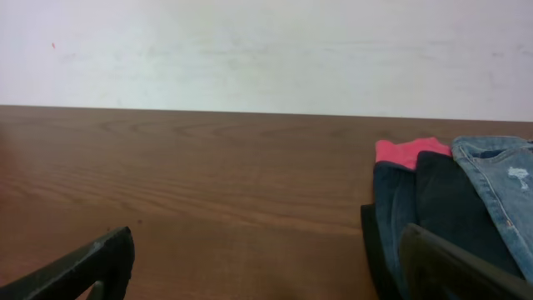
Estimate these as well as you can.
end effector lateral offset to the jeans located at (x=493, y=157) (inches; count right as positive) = 12.0
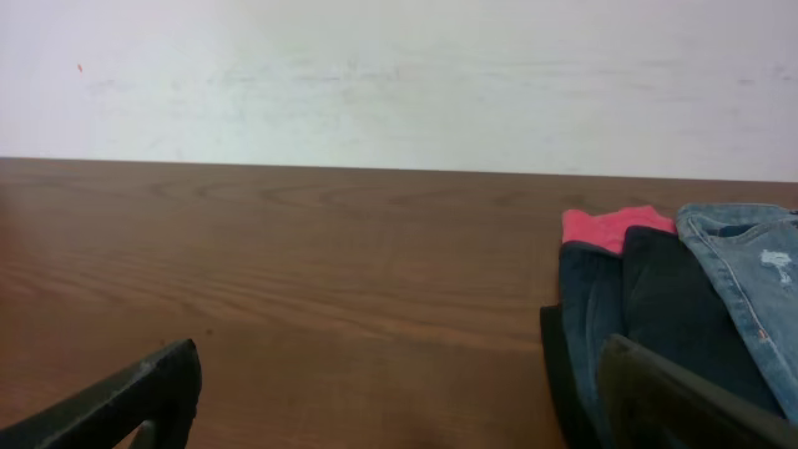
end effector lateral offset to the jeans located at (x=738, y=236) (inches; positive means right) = 12.0
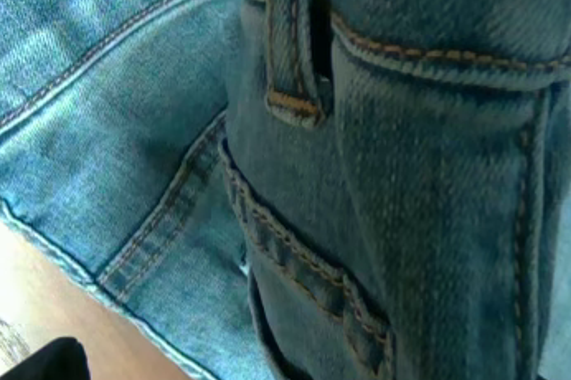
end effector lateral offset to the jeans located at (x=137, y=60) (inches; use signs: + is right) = -1.7
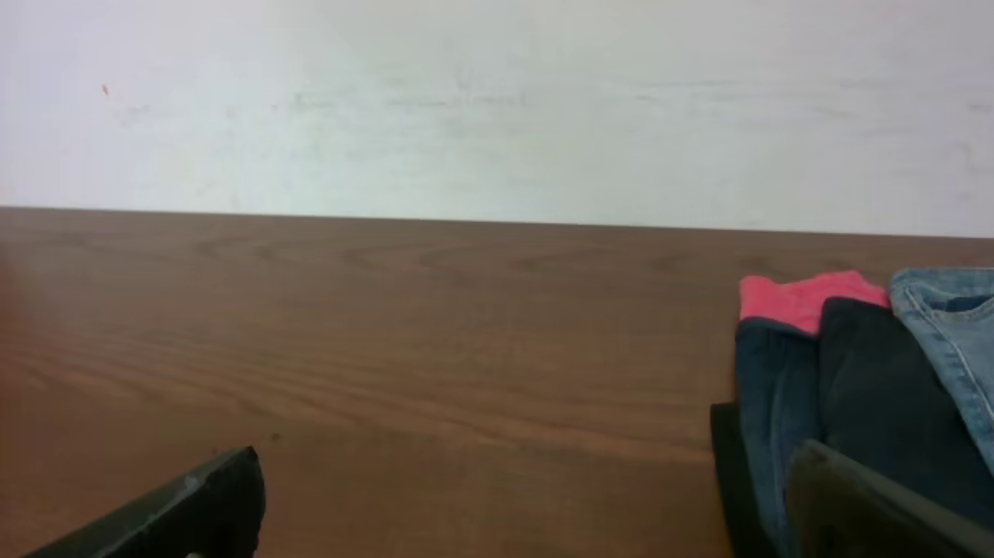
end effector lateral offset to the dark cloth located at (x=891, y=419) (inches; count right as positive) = 7.6
